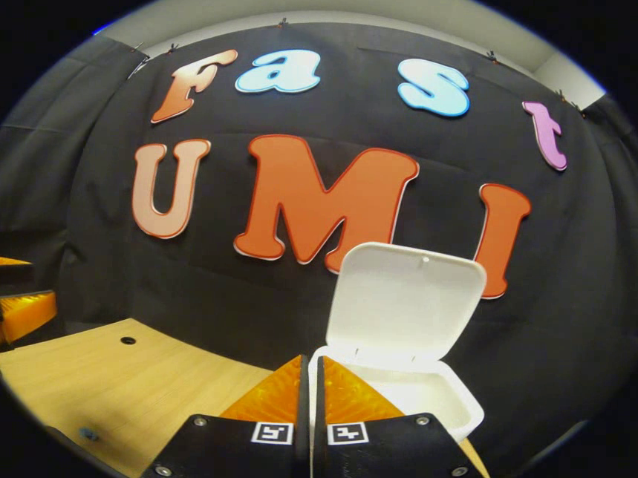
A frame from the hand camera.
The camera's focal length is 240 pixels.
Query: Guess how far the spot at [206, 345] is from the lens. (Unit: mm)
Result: 557 mm.
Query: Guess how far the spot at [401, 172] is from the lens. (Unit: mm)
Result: 459 mm.
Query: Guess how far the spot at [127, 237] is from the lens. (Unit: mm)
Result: 550 mm.
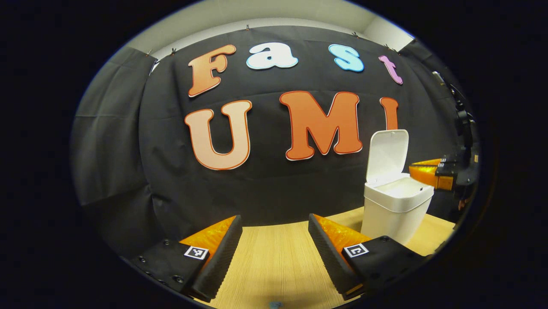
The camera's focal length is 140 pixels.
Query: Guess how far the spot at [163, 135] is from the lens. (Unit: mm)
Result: 514 mm.
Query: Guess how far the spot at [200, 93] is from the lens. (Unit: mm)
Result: 498 mm.
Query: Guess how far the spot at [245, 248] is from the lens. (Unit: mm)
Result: 419 mm.
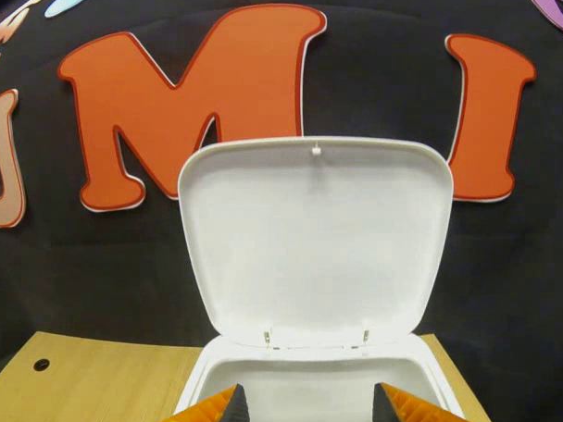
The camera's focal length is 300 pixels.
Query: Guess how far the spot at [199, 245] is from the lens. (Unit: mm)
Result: 199 mm.
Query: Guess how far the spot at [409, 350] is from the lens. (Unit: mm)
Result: 206 mm.
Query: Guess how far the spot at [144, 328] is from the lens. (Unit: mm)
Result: 526 mm.
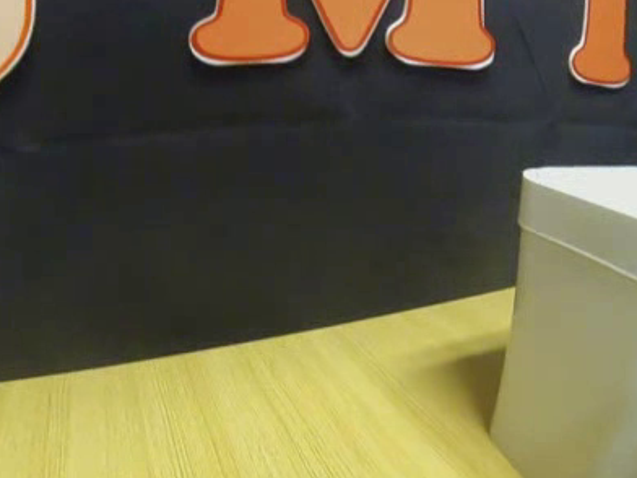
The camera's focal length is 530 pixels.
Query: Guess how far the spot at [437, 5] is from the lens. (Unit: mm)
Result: 522 mm.
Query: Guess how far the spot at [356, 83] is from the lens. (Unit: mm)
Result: 523 mm.
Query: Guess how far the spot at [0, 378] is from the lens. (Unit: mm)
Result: 501 mm.
